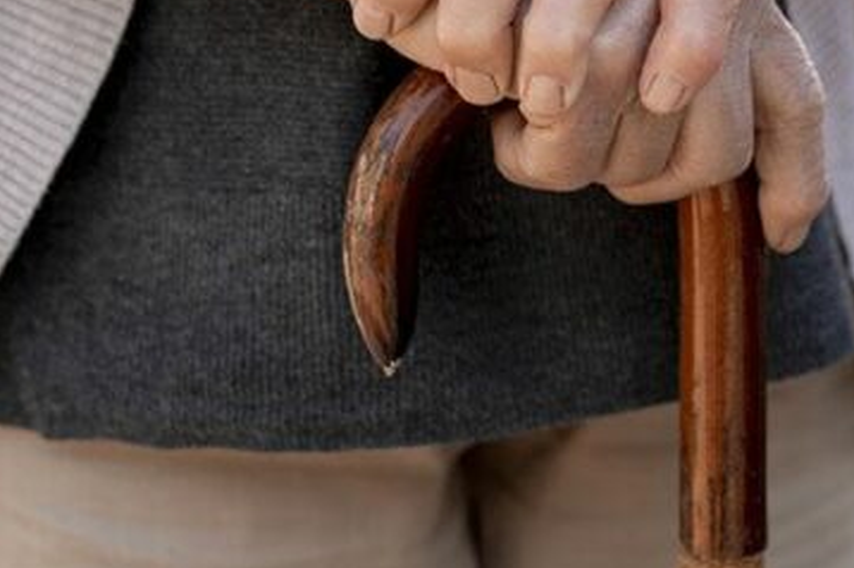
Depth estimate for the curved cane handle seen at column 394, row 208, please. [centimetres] 87.1cm
